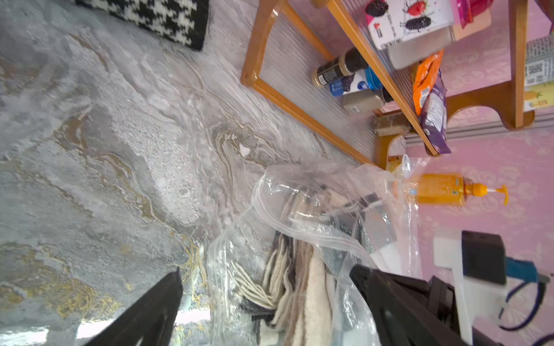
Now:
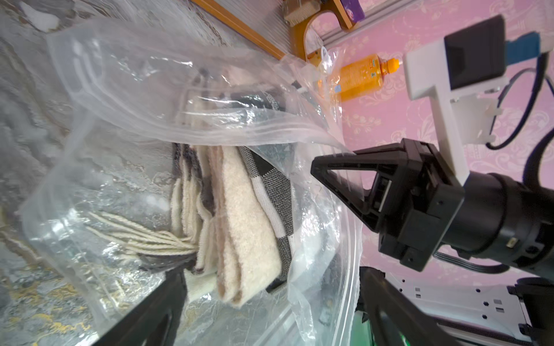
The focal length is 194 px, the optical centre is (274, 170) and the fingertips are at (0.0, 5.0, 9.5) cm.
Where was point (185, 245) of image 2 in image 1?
[268, 301]
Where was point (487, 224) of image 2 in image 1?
out of view
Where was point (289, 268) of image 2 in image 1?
out of view
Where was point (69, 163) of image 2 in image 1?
[231, 229]
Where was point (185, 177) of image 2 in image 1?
[280, 251]
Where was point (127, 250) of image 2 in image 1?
[239, 291]
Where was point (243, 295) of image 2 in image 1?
out of view
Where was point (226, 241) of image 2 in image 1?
[300, 315]
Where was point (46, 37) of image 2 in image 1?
[243, 160]
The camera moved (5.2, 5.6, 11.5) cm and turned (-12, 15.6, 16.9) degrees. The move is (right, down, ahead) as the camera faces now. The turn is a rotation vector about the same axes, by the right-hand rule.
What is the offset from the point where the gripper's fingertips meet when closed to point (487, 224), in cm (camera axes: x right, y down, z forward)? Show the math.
Match in image 1: out of view, so can't triangulate
Estimated depth ≈ 14.1 cm
Right of the camera ≈ 15.5 cm
Down from the camera ≈ 3.7 cm
Offset = (right, down, depth) − fingertips = (15.5, 3.7, 14.1) − (0.0, 5.0, 9.5) = (15.5, -1.3, 4.6) cm
If I closed now, would that point be between the fingertips? no
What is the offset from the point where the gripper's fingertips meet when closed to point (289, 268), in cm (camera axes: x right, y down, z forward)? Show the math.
Match in image 1: out of view, so can't triangulate
Estimated depth ≈ 24.7 cm
Right of the camera ≈ 1.8 cm
Down from the camera ≈ 11.7 cm
Offset = (right, down, depth) − fingertips = (1.8, 11.7, 24.7) − (0.0, 5.0, 9.5) = (1.8, 6.7, 15.2) cm
If I closed now, would that point be between the fingertips? no
